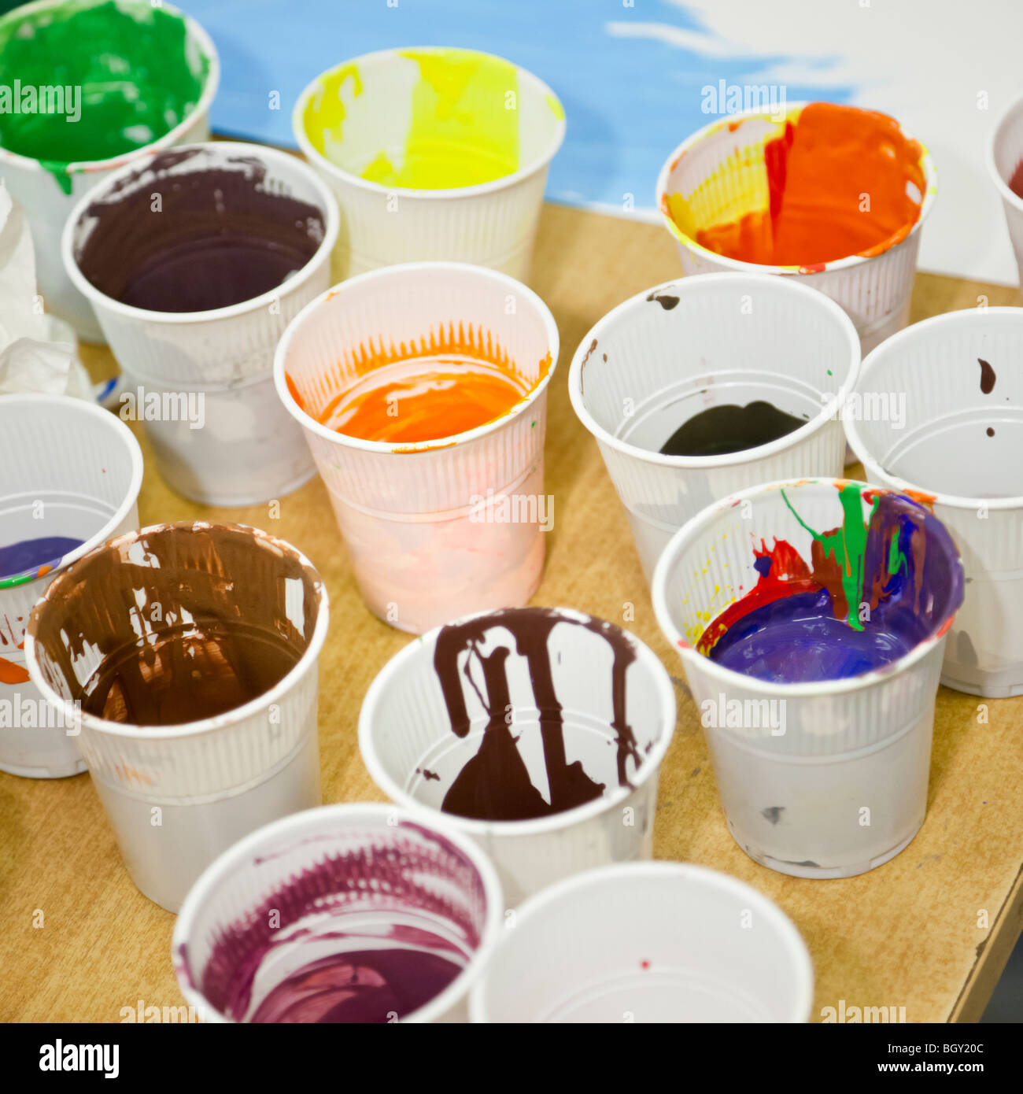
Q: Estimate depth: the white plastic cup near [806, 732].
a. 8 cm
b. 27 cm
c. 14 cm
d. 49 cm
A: d
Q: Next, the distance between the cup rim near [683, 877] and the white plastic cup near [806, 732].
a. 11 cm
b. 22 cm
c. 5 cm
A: c
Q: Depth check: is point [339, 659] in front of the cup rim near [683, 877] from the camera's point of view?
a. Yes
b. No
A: b
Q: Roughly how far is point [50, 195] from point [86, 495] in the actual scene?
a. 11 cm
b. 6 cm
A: a
